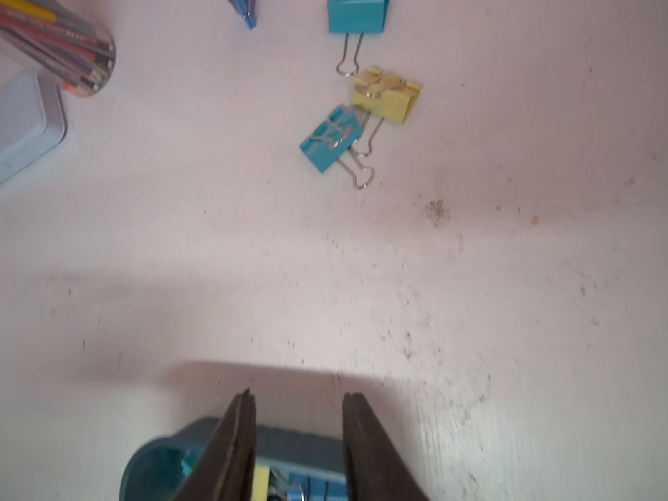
Q1. Is the yellow clip at x=385, y=94 more than 4.3 inches wide from edge to edge? (yes/no)
A1. no

Q2. Imagine sliding the blue binder clip at x=335, y=134 to where the yellow clip at x=385, y=94 is: how far left/right, up/down and forward/back does it go, by the camera's axes? Answer in inches.
A2. 1.5 inches right, 0.9 inches up and 0.8 inches back

